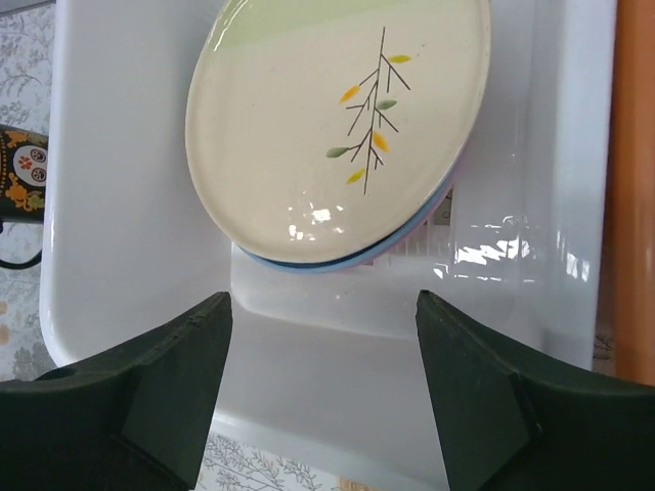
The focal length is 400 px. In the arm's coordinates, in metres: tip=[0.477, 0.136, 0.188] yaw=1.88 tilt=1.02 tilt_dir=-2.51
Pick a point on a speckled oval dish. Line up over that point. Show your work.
Speckled oval dish: at (333, 109)
Where the gripper would land: (384, 295)
Gap right in the image ≈ -0.032 m
Gap up in the image ≈ 0.106 m
Image right, in the arm's axes = (cos(yaw), sin(yaw)) = (cos(1.88), sin(1.88)) = (-0.304, 0.953)
Image up, in the arm's axes = (-sin(yaw), cos(yaw)) = (-0.953, -0.304)
Move = gap right × image right + gap up × image up = -0.032 × (-0.304, 0.953) + 0.106 × (-0.953, -0.304) = (-0.091, -0.063) m
Goal = tip + move = (0.477, 0.136) + (-0.091, -0.063) = (0.386, 0.073) m
Length of the move = √((-0.091)² + (-0.063)²) = 0.111 m
Already lined up (within 0.02 m)? 0.111 ≥ 0.02, so no
